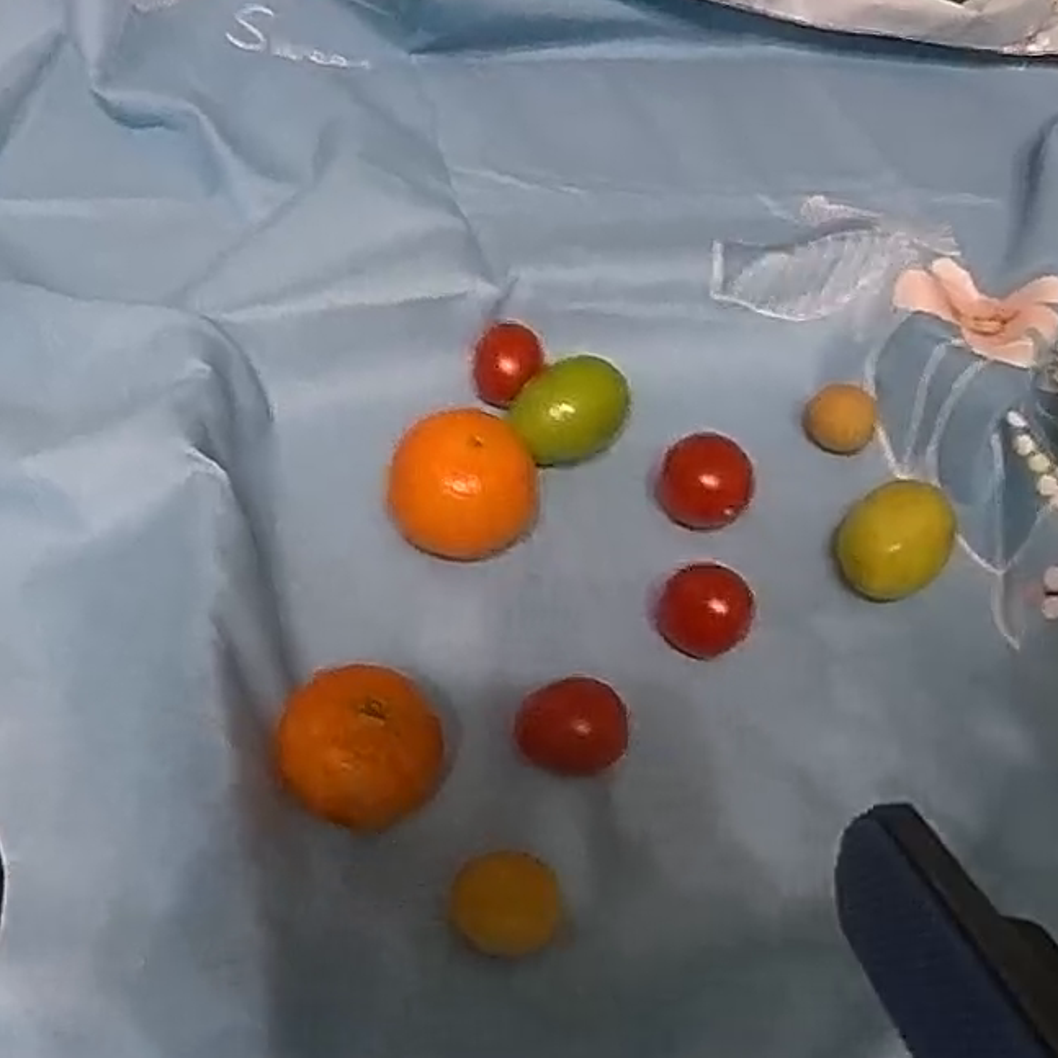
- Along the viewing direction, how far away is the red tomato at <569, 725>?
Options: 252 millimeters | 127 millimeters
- 252 millimeters
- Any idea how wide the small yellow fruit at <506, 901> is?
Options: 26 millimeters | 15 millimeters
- 26 millimeters
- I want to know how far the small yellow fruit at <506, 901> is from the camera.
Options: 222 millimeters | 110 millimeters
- 222 millimeters
